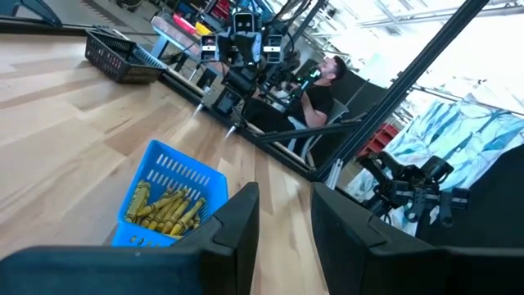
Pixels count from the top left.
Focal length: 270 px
Relative to where the gripper currently aims, the yellow crayon near (178,228) lies 109mm to the left and 134mm down.
The TCP must translate sideways to align with the blue basket near (168,169), by 139mm to the left.
